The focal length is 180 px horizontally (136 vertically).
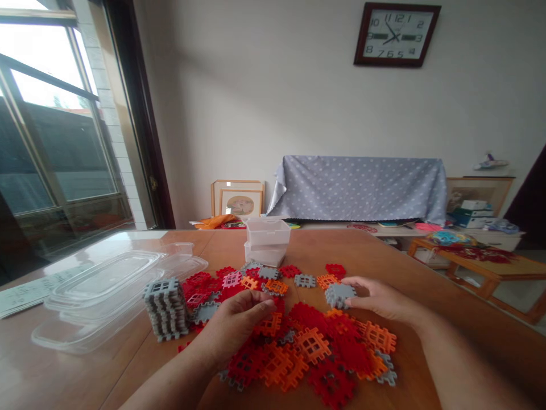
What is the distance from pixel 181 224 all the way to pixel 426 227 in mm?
2395

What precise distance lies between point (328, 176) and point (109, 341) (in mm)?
1526

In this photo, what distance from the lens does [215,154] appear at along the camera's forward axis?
5.261 ft

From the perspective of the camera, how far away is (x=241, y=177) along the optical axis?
5.580 feet

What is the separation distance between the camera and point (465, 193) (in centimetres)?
196.2

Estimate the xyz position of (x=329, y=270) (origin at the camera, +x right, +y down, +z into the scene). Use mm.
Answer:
(171, 265, 546)

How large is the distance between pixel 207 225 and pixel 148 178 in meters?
0.63

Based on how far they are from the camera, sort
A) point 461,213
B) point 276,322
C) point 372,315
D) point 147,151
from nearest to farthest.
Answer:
1. point 276,322
2. point 372,315
3. point 147,151
4. point 461,213

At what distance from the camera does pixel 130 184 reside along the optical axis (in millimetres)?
1462

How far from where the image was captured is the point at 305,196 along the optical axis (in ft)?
4.96

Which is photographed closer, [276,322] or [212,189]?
[276,322]

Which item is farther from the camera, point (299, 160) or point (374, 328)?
point (299, 160)

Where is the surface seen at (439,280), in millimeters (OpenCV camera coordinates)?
(476, 287, 519)

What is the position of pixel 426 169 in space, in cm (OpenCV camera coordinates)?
(128.7, -38.8, 156.7)

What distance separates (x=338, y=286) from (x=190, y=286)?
0.37 meters

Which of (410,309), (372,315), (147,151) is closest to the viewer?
(410,309)

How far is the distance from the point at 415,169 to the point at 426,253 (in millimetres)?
1072

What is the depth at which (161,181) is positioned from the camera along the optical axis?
1.44 m

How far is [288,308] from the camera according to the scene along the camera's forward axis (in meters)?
0.39

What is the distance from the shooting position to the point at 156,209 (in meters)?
1.47

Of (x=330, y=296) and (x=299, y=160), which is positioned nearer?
(x=330, y=296)

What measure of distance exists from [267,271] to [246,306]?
20.8 cm

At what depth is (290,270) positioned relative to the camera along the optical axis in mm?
534
